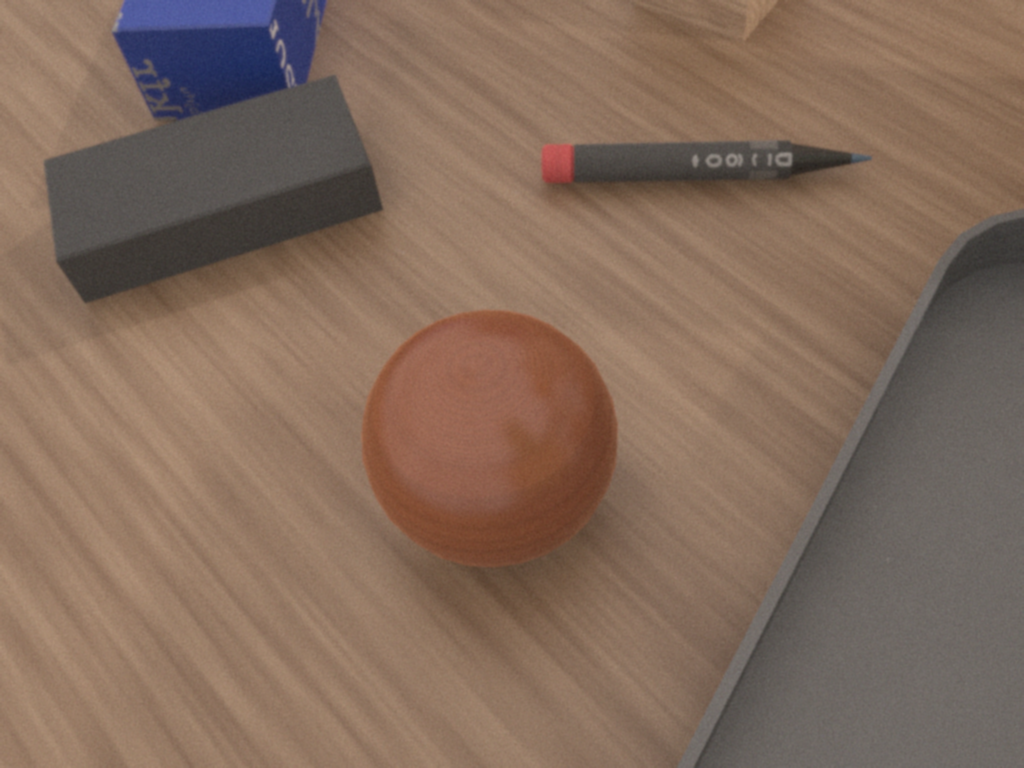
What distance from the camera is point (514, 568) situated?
23.8 cm

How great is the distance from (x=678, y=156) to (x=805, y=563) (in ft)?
0.413

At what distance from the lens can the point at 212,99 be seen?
0.326m

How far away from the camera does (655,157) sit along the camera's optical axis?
0.294 meters

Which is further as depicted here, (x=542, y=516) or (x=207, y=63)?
(x=207, y=63)

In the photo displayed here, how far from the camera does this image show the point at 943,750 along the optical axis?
0.674 feet

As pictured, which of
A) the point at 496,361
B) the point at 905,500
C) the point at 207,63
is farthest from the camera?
the point at 207,63

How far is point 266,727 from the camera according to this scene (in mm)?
222

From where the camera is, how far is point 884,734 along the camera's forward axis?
0.682 ft

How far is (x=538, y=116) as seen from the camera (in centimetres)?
32.3

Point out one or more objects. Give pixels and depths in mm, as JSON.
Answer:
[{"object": "ball", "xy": [489, 438], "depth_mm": 197}]

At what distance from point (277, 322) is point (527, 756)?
138 mm

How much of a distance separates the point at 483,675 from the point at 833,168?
0.181 m

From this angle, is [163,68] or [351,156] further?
[163,68]

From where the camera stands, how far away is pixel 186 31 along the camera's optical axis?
0.305 m

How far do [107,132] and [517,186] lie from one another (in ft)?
0.461

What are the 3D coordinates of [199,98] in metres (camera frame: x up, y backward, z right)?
(0.092, -0.326, -0.101)

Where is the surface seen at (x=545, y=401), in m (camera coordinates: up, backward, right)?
(-0.003, -0.201, 0.007)
